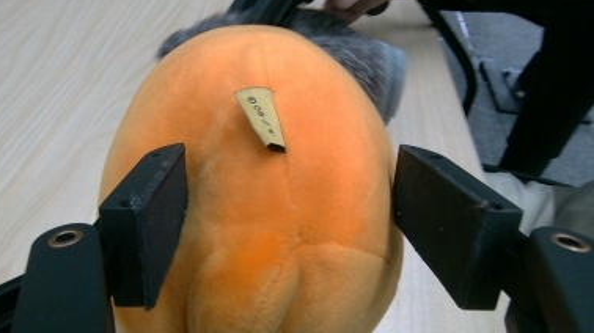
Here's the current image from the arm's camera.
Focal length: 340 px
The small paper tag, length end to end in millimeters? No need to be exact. 20 mm.
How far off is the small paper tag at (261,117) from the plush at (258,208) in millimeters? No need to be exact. 24 mm.
